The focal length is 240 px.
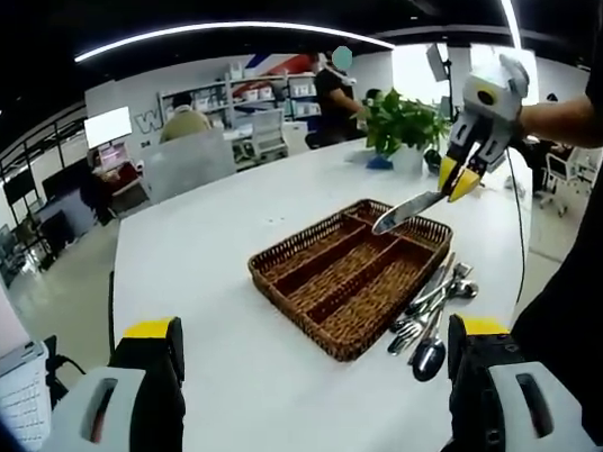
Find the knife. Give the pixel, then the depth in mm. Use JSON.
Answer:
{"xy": [408, 211], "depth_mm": 245}

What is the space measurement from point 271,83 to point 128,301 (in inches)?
160.20

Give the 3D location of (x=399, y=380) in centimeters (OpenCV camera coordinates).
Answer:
(12.5, 20.1, 24.1)

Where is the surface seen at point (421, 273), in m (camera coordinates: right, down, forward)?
(0.192, 0.078, 0.343)

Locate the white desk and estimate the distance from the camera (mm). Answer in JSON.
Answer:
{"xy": [195, 269], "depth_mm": 505}

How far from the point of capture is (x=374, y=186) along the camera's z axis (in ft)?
2.607

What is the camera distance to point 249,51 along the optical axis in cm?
432.1

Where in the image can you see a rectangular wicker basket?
[349, 277]

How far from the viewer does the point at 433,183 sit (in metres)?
0.764

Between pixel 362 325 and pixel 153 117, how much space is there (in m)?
5.603

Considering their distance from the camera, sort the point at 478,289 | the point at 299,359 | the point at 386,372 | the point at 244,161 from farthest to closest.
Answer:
1. the point at 244,161
2. the point at 478,289
3. the point at 299,359
4. the point at 386,372

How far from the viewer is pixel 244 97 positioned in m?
4.791

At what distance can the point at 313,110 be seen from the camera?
495.1cm

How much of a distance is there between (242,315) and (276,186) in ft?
2.034

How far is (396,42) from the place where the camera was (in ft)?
13.837

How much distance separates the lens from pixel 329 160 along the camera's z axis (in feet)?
3.799

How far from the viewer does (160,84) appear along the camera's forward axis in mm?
3836

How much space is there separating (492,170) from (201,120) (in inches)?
94.32

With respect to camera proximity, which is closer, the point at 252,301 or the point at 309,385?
the point at 309,385

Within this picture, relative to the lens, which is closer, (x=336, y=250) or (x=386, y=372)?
(x=386, y=372)
